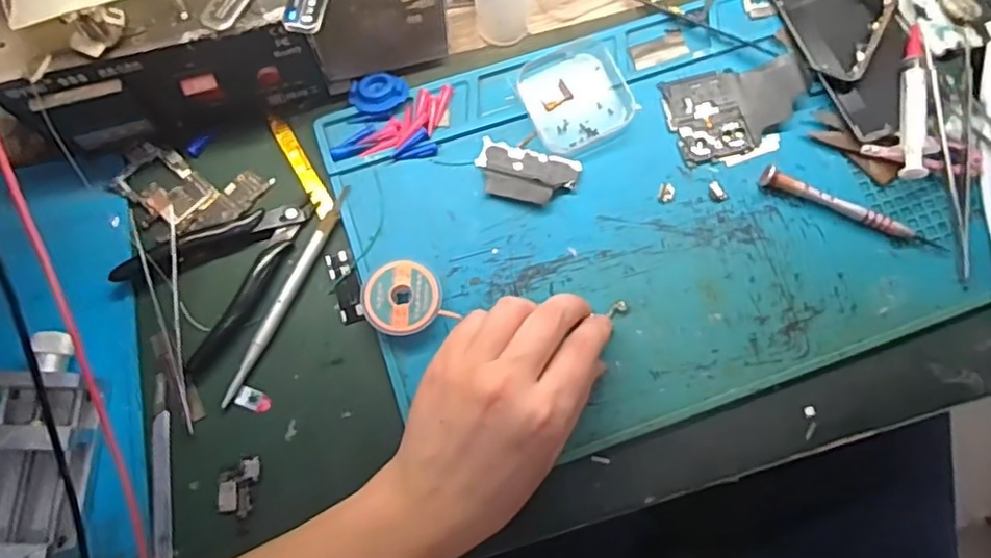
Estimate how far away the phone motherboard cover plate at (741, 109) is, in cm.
40.9
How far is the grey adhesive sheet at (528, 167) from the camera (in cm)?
40.0
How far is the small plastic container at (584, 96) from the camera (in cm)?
41.2
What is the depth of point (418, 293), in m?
0.368
